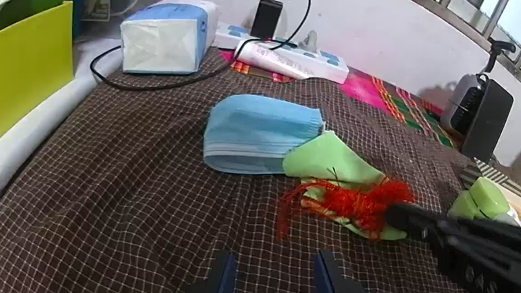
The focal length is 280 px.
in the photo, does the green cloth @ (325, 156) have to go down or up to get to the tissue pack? up
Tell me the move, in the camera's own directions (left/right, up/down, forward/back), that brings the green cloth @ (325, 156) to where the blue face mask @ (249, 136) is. left: 5.5 centimeters / up: 1.5 centimeters / back: 0.1 centimeters
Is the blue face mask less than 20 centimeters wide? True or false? true
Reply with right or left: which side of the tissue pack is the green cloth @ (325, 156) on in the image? right
